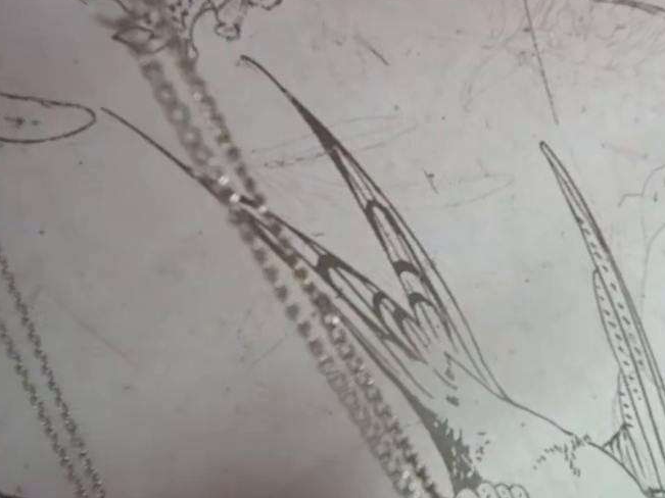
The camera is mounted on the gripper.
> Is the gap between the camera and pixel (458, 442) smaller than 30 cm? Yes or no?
Yes.
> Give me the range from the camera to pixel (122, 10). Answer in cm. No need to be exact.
Depth: 14 cm.
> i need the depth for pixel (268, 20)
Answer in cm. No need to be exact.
The depth is 14 cm.
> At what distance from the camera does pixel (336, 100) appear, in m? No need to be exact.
The depth is 0.14 m.
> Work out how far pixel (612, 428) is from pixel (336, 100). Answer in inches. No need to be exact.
About 3 in apart.
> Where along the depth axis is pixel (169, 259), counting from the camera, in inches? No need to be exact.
Its depth is about 5 in.
